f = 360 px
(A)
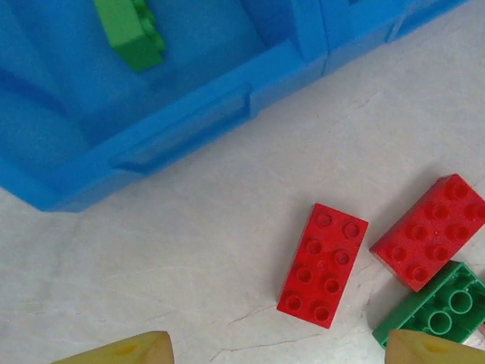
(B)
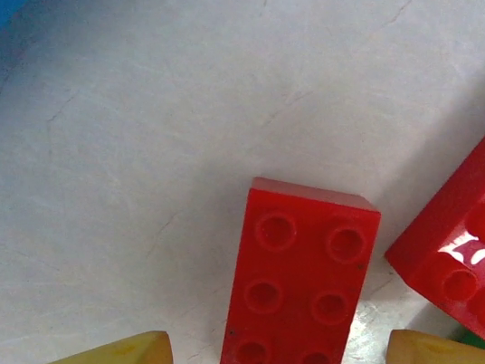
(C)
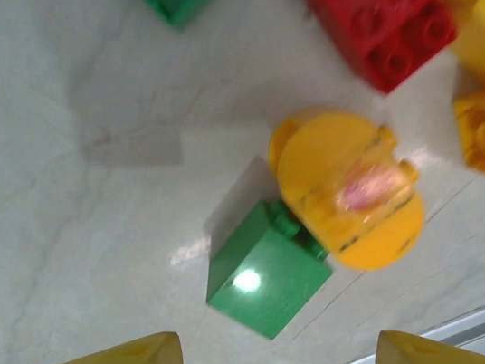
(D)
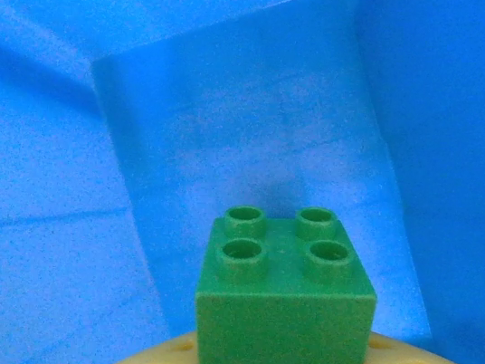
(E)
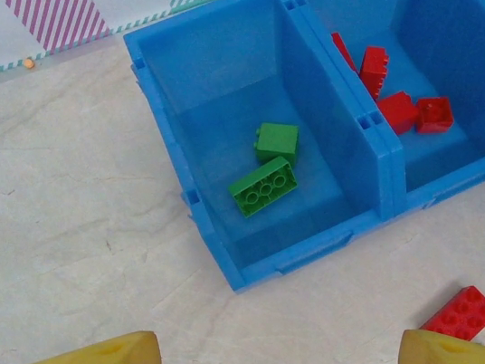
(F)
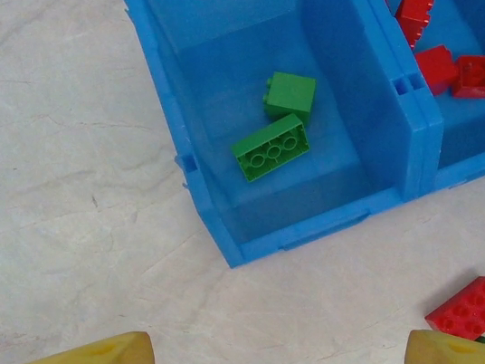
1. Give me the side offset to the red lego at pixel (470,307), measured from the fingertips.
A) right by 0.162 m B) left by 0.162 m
A) right by 0.162 m
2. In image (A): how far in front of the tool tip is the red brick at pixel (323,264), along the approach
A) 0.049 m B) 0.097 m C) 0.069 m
B) 0.097 m
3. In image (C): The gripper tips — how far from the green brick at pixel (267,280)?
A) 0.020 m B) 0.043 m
B) 0.043 m
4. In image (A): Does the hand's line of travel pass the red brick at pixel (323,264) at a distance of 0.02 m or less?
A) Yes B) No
B) No
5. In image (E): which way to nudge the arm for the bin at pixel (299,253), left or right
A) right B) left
A) right
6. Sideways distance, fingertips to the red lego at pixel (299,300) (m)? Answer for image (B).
right by 0.005 m
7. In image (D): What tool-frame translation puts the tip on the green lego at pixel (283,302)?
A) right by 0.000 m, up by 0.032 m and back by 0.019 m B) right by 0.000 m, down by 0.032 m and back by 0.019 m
A) right by 0.000 m, up by 0.032 m and back by 0.019 m
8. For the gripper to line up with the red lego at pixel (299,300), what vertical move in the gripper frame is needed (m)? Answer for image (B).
up by 0.014 m
